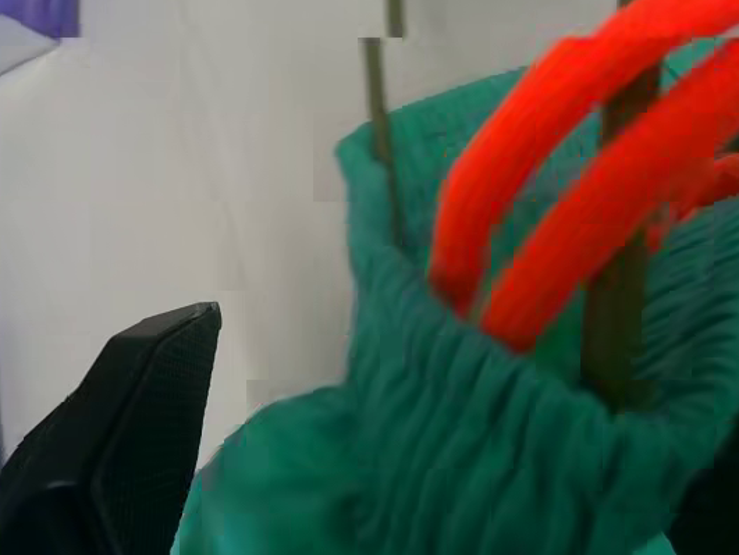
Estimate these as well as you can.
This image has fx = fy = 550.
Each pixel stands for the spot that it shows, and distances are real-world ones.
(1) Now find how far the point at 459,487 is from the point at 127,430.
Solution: 4.1 cm
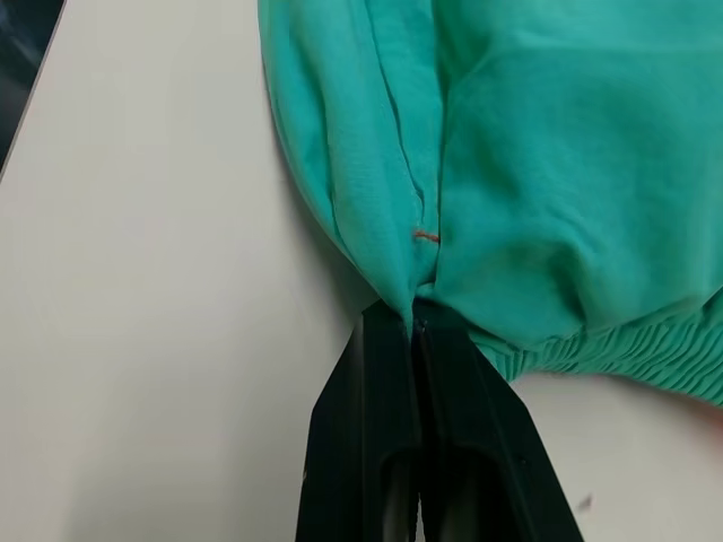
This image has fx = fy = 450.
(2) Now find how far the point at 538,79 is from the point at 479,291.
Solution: 4.2 cm
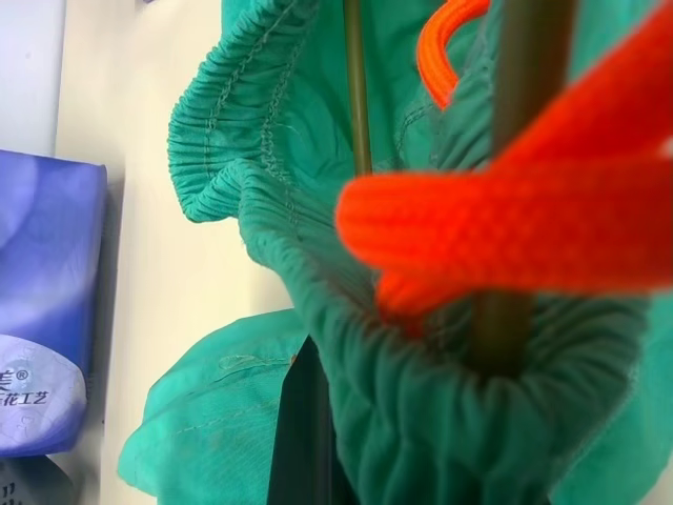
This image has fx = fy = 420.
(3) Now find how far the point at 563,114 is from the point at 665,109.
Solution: 1.0 cm
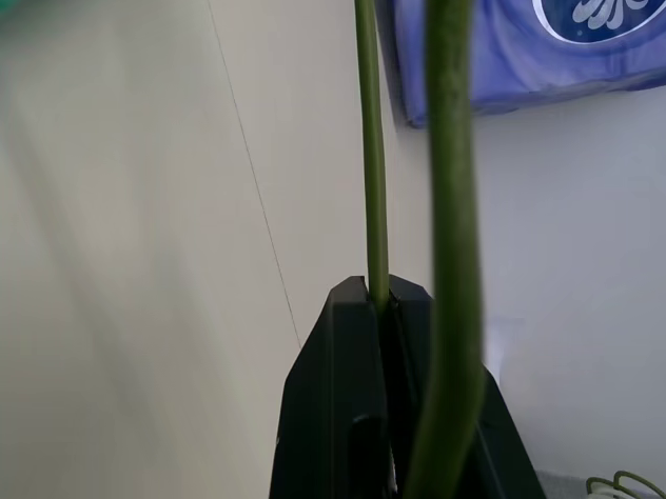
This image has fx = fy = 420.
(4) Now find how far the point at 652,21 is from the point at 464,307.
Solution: 45.0 cm
